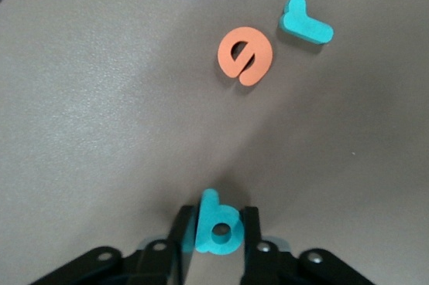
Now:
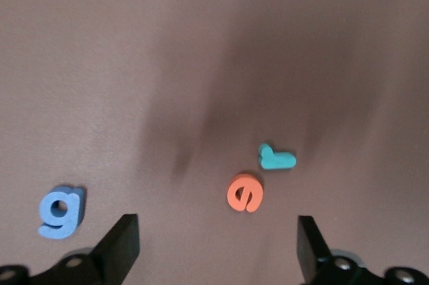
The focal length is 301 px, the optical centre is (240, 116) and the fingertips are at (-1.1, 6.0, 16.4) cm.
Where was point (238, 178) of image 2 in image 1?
[242, 27]
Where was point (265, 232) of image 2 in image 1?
[254, 127]
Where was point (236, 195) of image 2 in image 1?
[232, 51]
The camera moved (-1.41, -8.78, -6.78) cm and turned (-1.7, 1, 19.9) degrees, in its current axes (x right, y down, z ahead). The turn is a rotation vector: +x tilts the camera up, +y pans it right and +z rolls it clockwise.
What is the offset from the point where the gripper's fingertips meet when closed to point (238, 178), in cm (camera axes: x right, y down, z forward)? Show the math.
In image 1: (242, 27)
Lens distortion: small
Without the rotation = (242, 27) rotated by (1.7, -1, -19.9) degrees = (205, 23)
Parallax in y = 23 - 178 = -155 px
Pixels from centre = 23 - 116 = -93 px
Depth = (focal length * move down - pixels from centre * move ahead) / parallax = (301 * (-8.78) - (-93) * (-6.78)) / (-155) = (-2642.78 - 630.54) / (-155) = -3273.32 / (-155) = 21.1 cm
Right of the camera = (x - centre x) * depth / focal length = (238 - 240) * 21.1 / 301 = -0.1 cm
Down from the camera = (y - centre y) * depth / focal length = (178 - 116) * 21.1 / 301 = 4.3 cm
From the fingertips = (right, down, depth) - fingertips = (-0.1, 4.3, 21.1) - (-1.1, 6.0, 16.4) = (1.0, -1.7, 4.7) cm
Between the fingers? no
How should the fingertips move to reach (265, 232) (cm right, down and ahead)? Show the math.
In image 1: (254, 127)
Lens distortion: small
Without the rotation = (254, 127) rotated by (1.7, -1, -19.9) degrees = (250, 114)
Parallax in y = 114 - 232 = -118 px
Pixels from centre = 114 - 116 = -2 px
Depth = (focal length * move down - pixels from centre * move ahead) / parallax = (301 * (-8.78) - (-2) * (-6.78)) / (-118) = (-2642.78 - 13.56) / (-118) = -2656.34 / (-118) = 22.5 cm
Right of the camera = (x - centre x) * depth / focal length = (265 - 240) * 22.5 / 301 = 1.9 cm
Down from the camera = (y - centre y) * depth / focal length = (232 - 116) * 22.5 / 301 = 8.7 cm
From the fingertips = (right, down, depth) - fingertips = (1.9, 8.7, 22.5) - (-1.1, 6.0, 16.4) = (3.0, 2.7, 6.1) cm
Between the fingers? no
